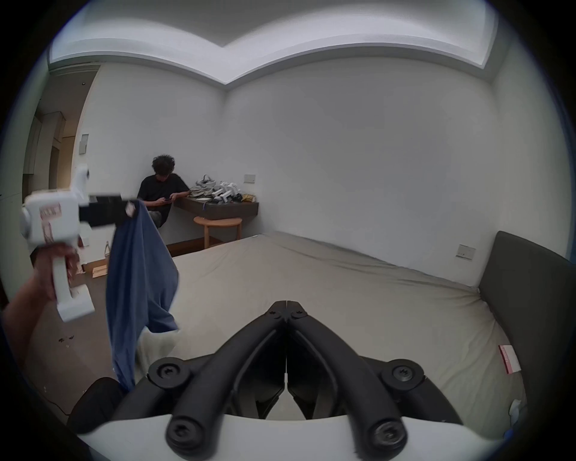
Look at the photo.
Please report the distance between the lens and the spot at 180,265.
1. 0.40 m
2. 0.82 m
2

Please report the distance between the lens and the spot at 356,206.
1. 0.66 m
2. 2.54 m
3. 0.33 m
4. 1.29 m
4

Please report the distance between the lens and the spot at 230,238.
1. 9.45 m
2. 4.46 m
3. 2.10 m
3

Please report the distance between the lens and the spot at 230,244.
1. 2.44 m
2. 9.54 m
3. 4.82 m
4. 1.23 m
4

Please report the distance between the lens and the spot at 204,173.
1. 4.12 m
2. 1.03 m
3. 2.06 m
3

